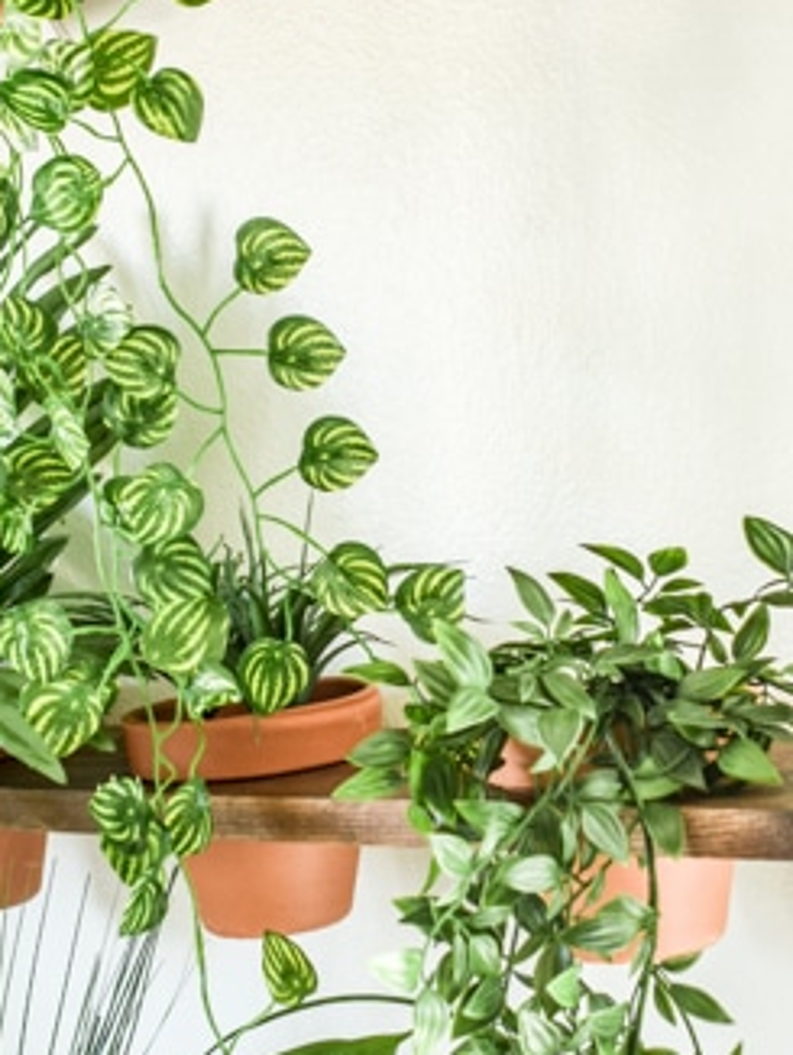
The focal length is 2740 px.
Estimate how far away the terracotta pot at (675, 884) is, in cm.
137.0
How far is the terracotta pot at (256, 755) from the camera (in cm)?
153.7
